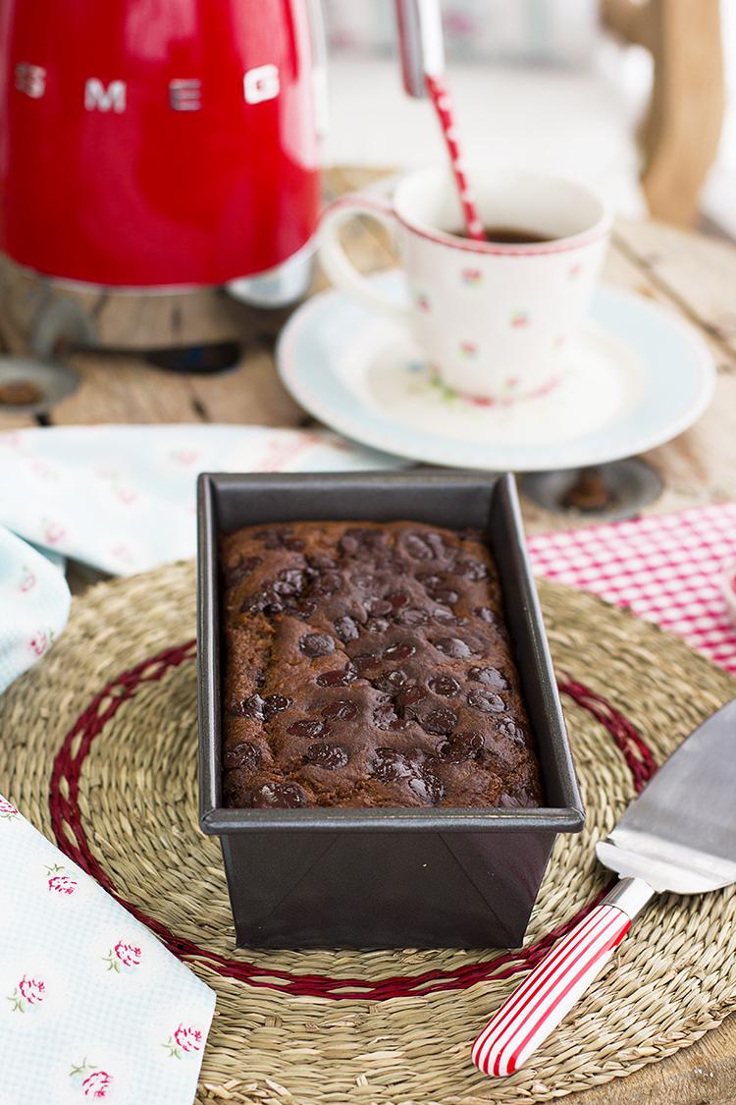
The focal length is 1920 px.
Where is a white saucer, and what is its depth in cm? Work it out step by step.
Pixel: (539, 433)
Edges: (284, 380), (710, 394)
Span in pixels = sqrt((710 - 284)^2 + (394 - 380)^2) = 426 px
Actual span ≈ 18.2 cm
Distance from the camera = focal length * actual span / span in pixels = 1920 * 18.2 / 426 = 82.0 cm
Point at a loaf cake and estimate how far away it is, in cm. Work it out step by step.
Pixel: (369, 670)
Edges: (221, 573), (541, 792)
Span in pixels = sqrt((541 - 221)^2 + (792 - 573)^2) = 388 px
Actual span ≈ 11.8 cm
Distance from the camera = focal length * actual span / span in pixels = 1920 * 11.8 / 388 = 58.4 cm
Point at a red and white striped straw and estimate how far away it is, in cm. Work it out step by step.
Pixel: (453, 152)
Edges: (434, 76), (478, 241)
Span in pixels = sqrt((478 - 434)^2 + (241 - 76)^2) = 171 px
Actual span ≈ 6.9 cm
Distance from the camera = focal length * actual span / span in pixels = 1920 * 6.9 / 171 = 77.5 cm
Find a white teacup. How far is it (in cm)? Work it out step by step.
Pixel: (482, 282)
Edges: (321, 222), (586, 306)
Span in pixels = sqrt((586 - 321)^2 + (306 - 222)^2) = 278 px
Actual span ≈ 11.3 cm
Distance from the camera = focal length * actual span / span in pixels = 1920 * 11.3 / 278 = 78.0 cm
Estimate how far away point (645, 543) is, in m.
0.747
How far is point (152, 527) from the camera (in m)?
0.743
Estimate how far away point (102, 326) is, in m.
0.817
